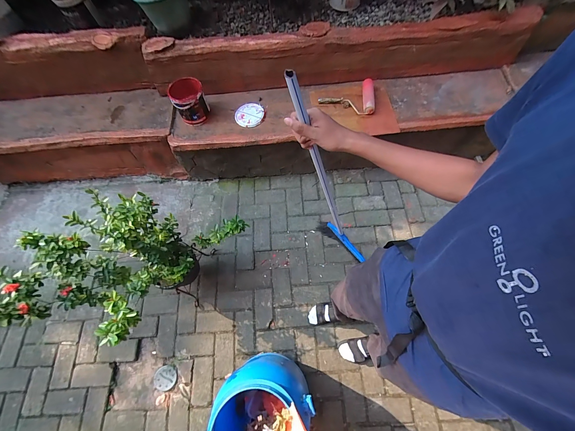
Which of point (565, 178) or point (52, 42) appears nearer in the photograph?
point (565, 178)

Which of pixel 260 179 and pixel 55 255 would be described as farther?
pixel 260 179

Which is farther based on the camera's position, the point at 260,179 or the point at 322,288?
the point at 260,179

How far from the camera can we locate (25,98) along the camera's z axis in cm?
164.7

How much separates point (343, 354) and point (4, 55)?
242.9cm

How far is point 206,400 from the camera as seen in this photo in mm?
1266

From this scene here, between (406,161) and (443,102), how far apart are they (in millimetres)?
1384

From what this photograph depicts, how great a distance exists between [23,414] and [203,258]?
3.690 ft

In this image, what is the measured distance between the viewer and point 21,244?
0.816 meters

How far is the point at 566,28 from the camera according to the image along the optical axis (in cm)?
139.4

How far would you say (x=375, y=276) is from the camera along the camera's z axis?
1.863 ft

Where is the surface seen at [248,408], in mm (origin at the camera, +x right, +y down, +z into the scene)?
(-160, 790, 1043)

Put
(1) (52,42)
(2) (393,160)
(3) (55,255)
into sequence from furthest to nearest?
(1) (52,42), (3) (55,255), (2) (393,160)

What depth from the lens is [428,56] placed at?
1429 millimetres

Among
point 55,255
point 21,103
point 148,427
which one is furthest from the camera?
point 21,103

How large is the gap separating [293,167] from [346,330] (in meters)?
1.063

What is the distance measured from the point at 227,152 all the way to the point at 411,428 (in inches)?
67.33

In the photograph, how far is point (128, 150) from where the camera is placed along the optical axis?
160.4 cm

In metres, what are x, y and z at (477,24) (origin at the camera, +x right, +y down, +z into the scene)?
(0.985, -0.990, 1.318)

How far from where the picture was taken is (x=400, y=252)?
1.614 ft

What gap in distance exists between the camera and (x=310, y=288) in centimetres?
145.1

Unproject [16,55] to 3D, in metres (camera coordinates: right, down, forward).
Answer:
(-1.491, -0.883, 1.401)

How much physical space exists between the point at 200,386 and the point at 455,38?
2.244 metres
